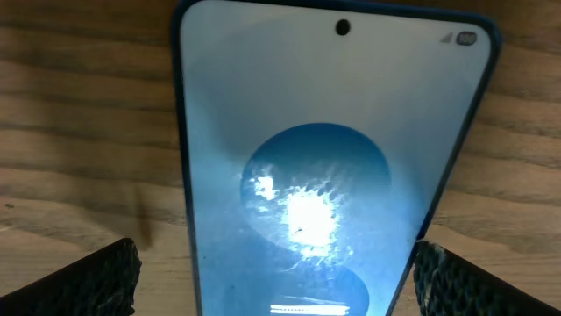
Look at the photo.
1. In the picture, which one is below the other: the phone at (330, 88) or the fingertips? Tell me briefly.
The fingertips appear below the phone at (330, 88) in the picture.
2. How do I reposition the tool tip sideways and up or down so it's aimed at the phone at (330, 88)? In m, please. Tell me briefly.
Go 0.013 m to the right and 0.056 m up.
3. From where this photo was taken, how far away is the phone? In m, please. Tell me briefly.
It's roughly 0.072 m from the lens.
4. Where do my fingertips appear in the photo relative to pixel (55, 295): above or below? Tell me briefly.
In the photo, the fingertips are above pixel (55, 295).
